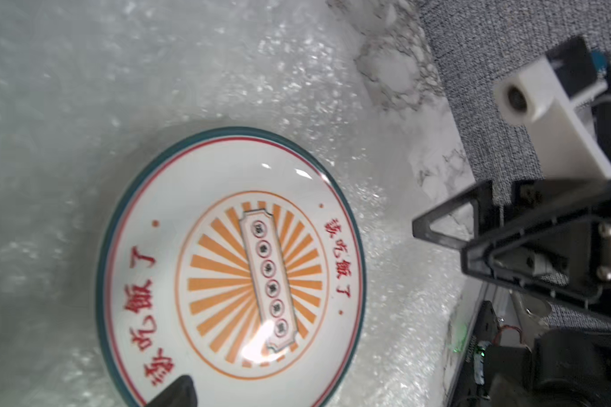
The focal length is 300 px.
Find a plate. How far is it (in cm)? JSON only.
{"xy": [232, 277], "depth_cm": 18.4}
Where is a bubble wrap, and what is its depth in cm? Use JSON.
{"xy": [75, 57], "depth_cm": 14.3}
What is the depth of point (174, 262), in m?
0.162
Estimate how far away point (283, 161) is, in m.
0.224
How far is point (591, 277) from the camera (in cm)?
14.2
